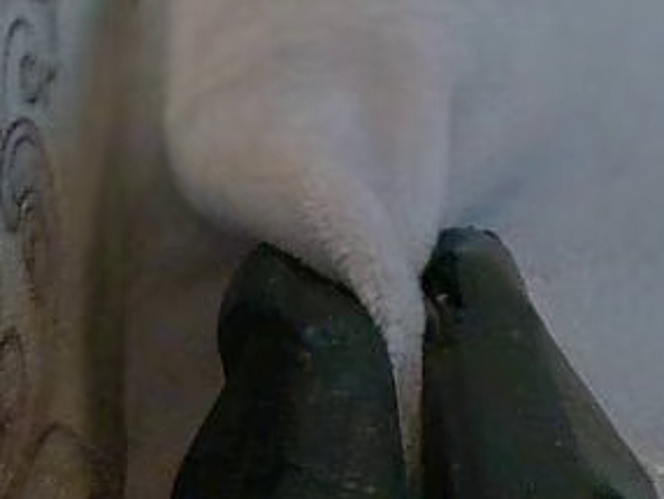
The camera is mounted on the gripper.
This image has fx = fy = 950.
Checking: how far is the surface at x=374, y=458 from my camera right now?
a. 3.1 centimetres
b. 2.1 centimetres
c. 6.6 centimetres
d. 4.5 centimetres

c

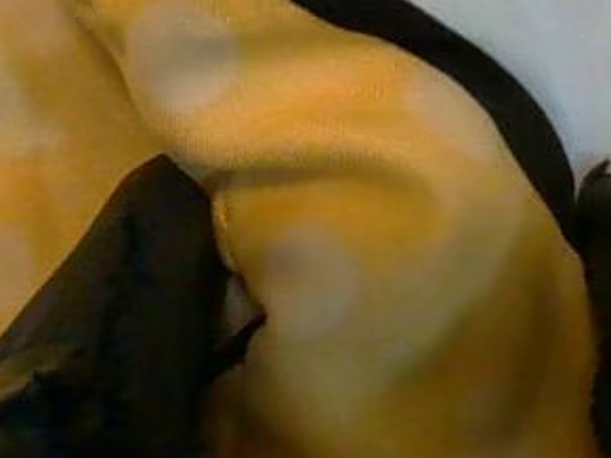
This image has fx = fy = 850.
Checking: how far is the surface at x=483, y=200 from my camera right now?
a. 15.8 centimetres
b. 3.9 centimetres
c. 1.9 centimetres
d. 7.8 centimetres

d

